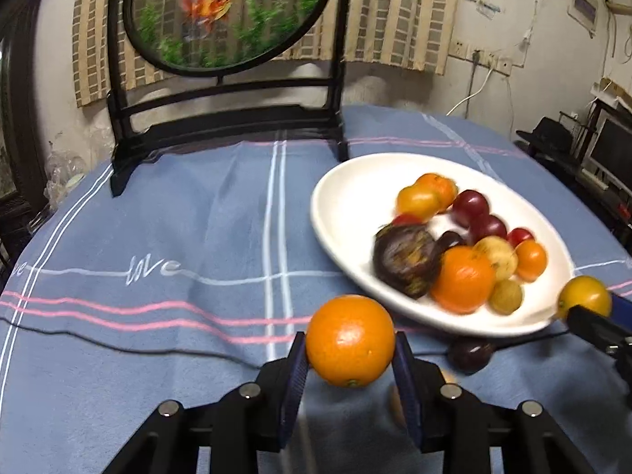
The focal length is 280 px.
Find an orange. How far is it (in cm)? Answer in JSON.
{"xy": [350, 332], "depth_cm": 10.0}
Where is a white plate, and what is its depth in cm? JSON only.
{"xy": [353, 200], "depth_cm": 26.4}
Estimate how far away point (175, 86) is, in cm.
70.8
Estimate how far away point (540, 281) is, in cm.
21.6
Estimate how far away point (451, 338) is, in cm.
17.9
